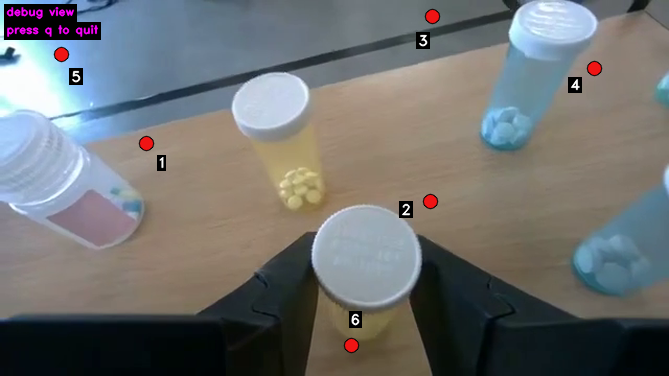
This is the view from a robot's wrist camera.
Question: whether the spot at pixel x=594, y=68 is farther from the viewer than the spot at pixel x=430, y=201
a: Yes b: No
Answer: a

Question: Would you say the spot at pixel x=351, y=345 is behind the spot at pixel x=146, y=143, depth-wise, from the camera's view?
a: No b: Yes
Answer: a

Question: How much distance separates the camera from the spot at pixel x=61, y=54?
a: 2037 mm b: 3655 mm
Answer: a

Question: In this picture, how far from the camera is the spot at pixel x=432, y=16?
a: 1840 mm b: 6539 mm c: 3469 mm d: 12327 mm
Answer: a

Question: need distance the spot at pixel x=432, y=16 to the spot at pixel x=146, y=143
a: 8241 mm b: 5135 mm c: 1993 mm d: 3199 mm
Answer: c

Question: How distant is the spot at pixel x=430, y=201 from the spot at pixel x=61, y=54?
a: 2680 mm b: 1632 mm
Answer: a

